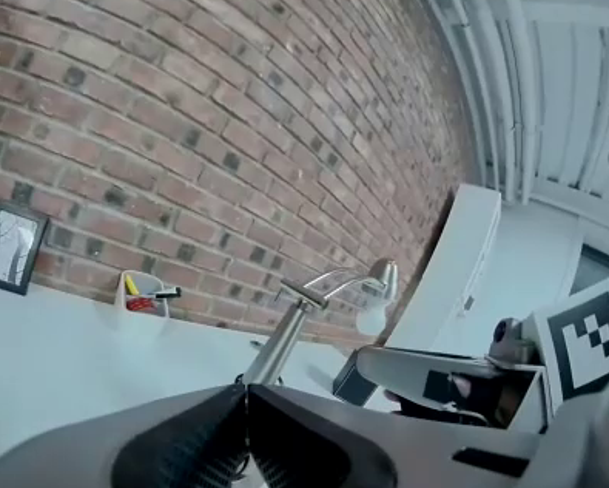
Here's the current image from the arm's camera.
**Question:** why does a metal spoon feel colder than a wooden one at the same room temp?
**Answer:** Metal conducts heat away from your hand faster than wood does.

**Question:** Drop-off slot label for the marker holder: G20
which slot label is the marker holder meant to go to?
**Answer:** The marker holder goes to slot G20.

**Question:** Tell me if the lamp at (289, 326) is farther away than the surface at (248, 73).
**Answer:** No

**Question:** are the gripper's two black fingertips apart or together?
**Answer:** together, or nearly so

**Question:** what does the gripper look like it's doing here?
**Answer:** reaching toward a metal desk lamp

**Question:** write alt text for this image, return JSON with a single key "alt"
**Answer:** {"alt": "Wrist camera view of a gripper in front of a silver lamp on a white surface, with a brick wall behind"}

